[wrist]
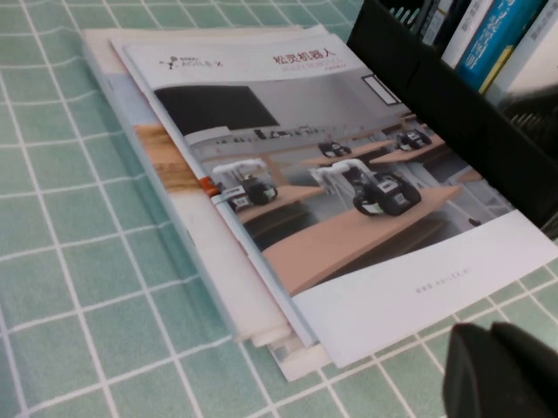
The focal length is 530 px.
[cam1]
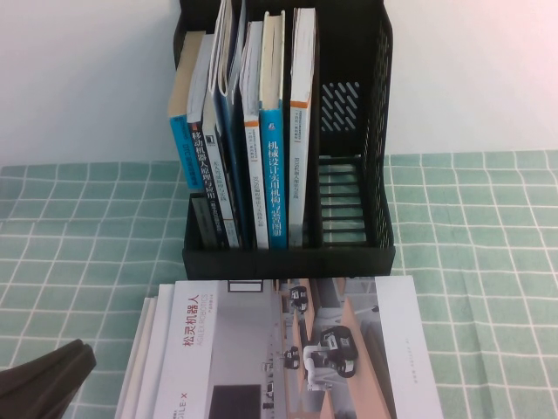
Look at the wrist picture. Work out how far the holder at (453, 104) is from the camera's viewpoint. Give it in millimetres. 450 mm.
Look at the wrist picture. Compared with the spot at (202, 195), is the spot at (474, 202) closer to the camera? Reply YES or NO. NO.
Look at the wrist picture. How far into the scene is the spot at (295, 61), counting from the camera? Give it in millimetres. 481 mm.
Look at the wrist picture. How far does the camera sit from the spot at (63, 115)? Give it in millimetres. 396 mm.
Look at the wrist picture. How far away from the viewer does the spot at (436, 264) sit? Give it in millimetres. 348 mm.
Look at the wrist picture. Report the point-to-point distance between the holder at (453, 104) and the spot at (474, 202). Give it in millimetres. 96 mm.
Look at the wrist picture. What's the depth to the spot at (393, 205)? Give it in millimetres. 377 mm.
